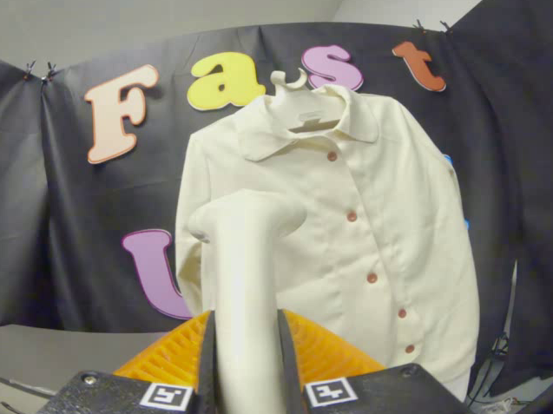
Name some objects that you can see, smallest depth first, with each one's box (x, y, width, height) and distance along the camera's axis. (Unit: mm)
1. cream button shirt: [174, 85, 304, 310], 345 mm
2. white clothes hanger: [268, 68, 78, 65], 442 mm
3. purple letter: [122, 229, 70, 90], 709 mm
4. black curtain: [42, 23, 474, 332], 723 mm
5. orange letter: [84, 65, 75, 99], 755 mm
6. yellow letter: [187, 52, 79, 58], 810 mm
7. purple letter: [301, 45, 62, 45], 840 mm
8. orange letter: [392, 42, 54, 49], 876 mm

